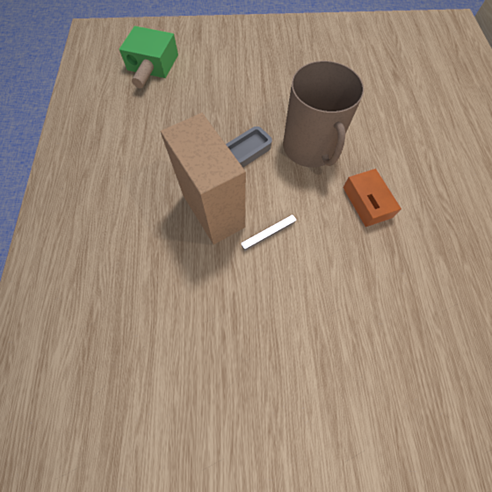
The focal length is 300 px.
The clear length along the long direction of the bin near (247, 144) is 65 mm.
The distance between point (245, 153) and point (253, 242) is 161 mm.
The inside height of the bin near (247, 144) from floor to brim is 10 mm.
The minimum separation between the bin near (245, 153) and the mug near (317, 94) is 20 mm.
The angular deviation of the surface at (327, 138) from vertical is 1 deg.
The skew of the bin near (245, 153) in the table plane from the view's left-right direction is 39 deg.
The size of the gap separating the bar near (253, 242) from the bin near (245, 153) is 118 mm.
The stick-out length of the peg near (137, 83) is 49 mm.
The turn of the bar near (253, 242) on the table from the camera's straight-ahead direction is 58 deg.
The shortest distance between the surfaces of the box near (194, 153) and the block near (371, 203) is 169 mm.
